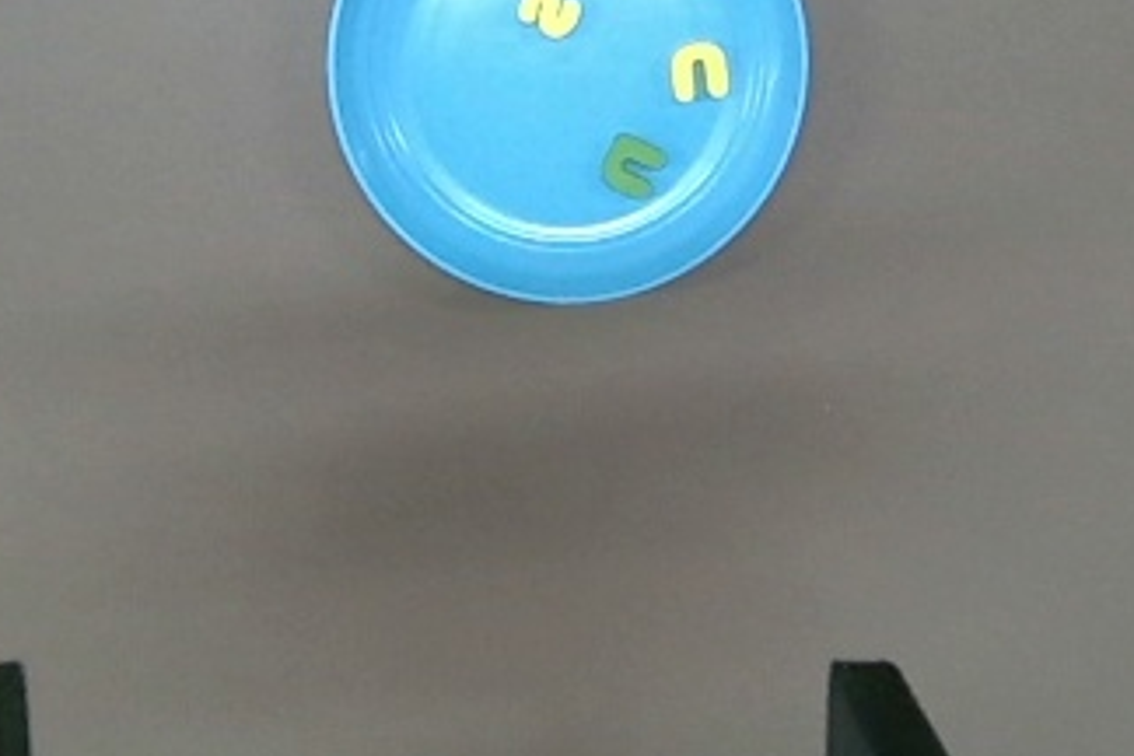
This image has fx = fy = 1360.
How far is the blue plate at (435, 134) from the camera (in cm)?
55.8
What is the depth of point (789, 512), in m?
0.61
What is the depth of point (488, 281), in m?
0.57
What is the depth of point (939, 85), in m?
0.58
